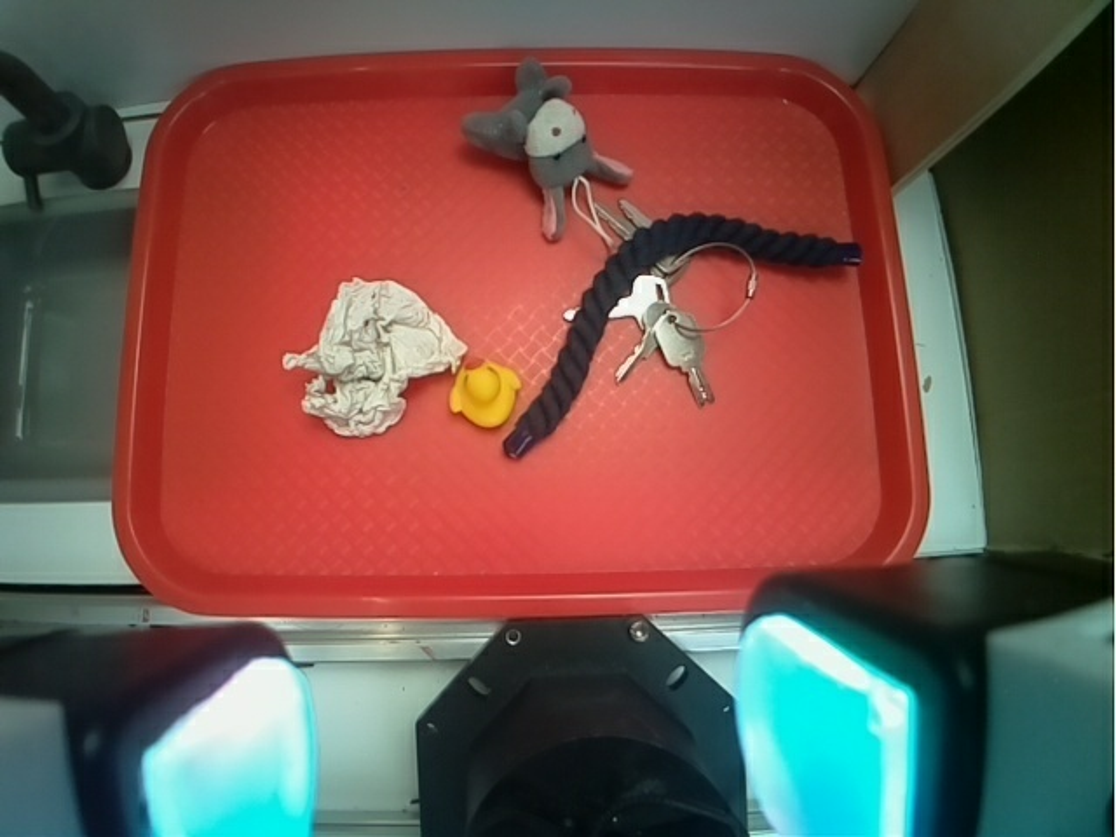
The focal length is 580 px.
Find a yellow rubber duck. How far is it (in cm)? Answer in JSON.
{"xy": [487, 393], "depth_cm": 27.8}
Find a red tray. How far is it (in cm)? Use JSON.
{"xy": [523, 588], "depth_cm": 27.4}
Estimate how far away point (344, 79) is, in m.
0.31
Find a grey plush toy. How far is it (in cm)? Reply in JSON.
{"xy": [546, 136], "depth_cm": 27.8}
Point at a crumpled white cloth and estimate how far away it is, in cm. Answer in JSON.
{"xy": [367, 353], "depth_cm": 27.6}
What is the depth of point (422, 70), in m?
0.31
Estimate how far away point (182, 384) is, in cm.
29.5
